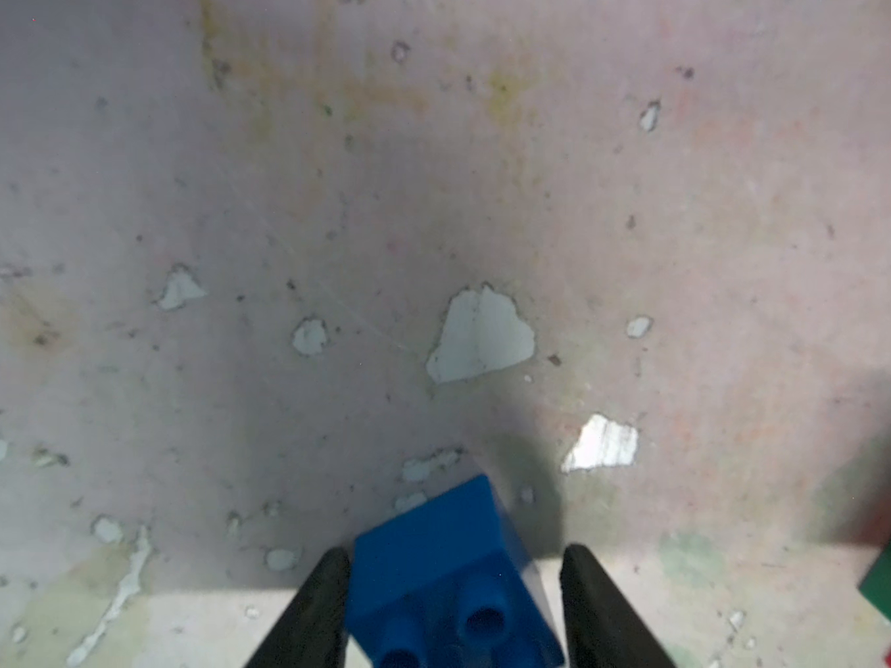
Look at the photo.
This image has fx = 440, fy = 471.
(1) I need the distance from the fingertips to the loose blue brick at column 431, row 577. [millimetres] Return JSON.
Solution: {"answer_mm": 20}
